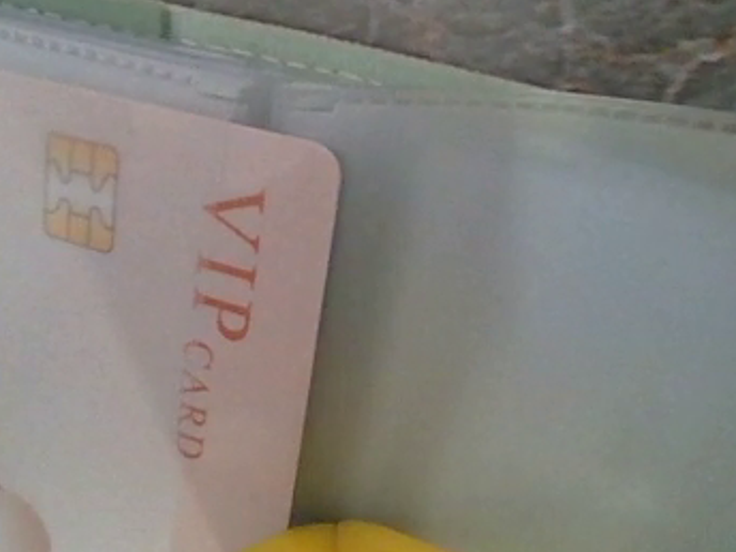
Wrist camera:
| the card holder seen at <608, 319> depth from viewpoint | 3.2 inches |
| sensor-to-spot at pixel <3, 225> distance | 4.0 inches |
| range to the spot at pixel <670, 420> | 3.2 inches |
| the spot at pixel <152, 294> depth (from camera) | 3.8 inches |
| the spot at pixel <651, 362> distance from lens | 3.2 inches |
